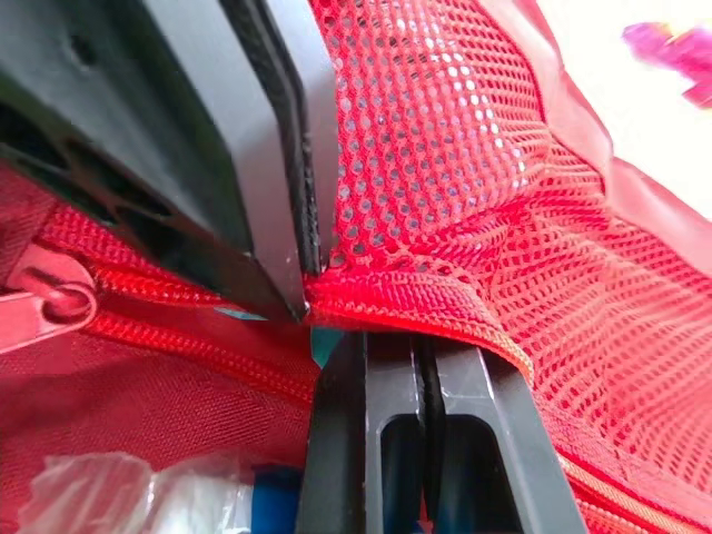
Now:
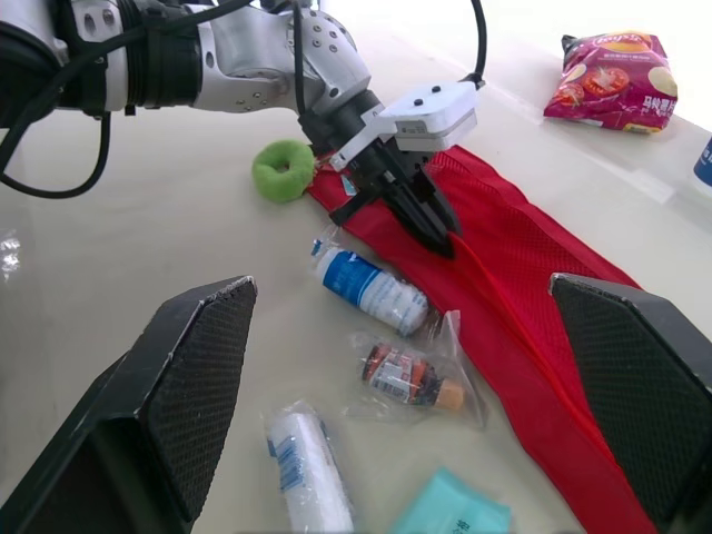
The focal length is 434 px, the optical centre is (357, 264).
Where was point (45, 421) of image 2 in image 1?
out of view
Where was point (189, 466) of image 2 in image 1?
on the gripper
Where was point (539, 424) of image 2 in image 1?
out of view
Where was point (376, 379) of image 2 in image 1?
out of view
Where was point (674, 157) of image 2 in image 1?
out of view
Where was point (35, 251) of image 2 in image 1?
out of view
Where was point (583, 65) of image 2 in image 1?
out of view
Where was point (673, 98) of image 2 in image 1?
out of view
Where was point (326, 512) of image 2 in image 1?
out of view
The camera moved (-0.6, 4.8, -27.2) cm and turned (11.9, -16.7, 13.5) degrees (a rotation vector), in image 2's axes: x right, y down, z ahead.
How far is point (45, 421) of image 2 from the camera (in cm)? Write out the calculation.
In image 1: out of view, so can't triangulate
Depth by eye: about 25.0 cm
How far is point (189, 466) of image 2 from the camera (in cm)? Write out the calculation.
In image 1: it moves with the camera, so can't triangulate
Depth by eye: about 6.7 cm
